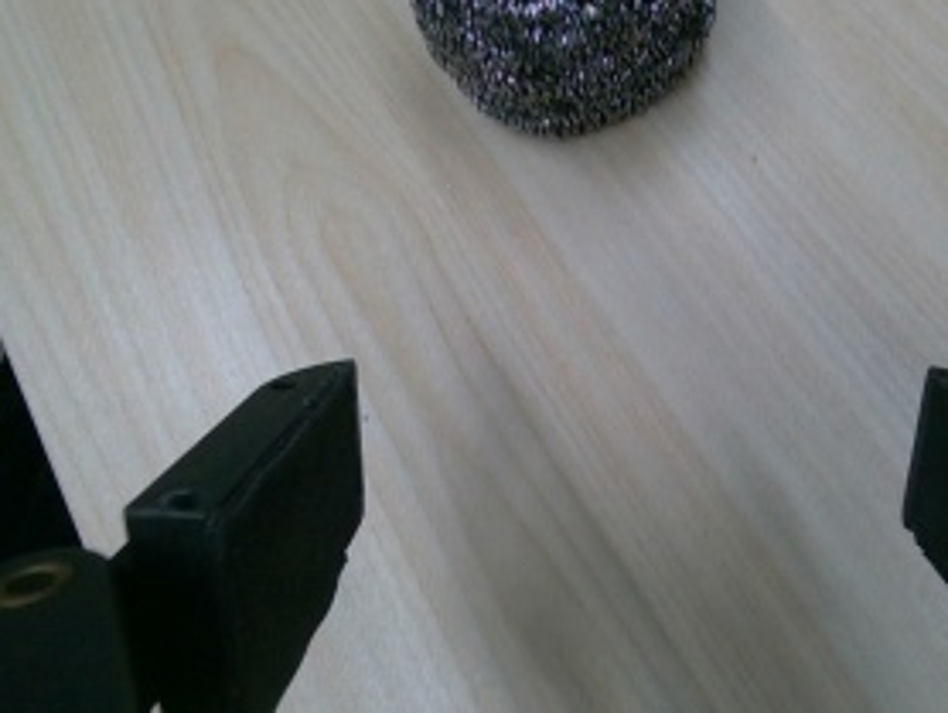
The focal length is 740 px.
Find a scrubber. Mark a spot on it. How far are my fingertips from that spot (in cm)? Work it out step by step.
Where the fingertips would meet: pixel (620, 390), depth: about 11.2 cm
Scrubber: pixel (560, 25), depth: about 12.3 cm
Forward = object depth - fingertip depth = 12.3 - 11.2 = 1.1 cm
Right of the fingertips: about -0.9 cm
Down from the fingertips: about -6.0 cm
Distance = sqrt(forward^2 + right^2 + down^2) = sqrt(1.1^2 + (-0.9)^2 + (-6.0)^2) = 6.2 cm
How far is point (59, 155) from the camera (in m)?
0.165
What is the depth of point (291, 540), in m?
0.075
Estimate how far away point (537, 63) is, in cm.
12.9
